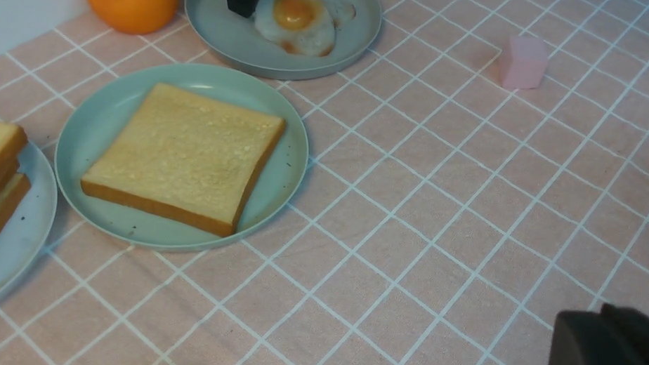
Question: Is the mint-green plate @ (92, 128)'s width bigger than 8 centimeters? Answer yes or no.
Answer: yes

